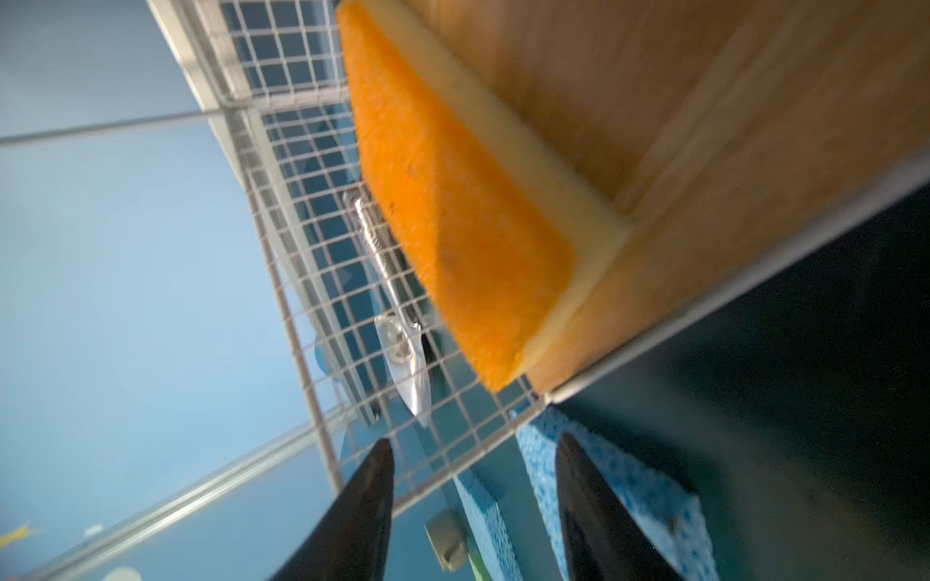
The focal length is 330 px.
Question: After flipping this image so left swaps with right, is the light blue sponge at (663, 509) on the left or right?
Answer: Left

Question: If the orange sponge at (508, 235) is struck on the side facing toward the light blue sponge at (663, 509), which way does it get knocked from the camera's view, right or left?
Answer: Left

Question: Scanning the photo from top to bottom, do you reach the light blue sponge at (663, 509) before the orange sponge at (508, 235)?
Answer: No

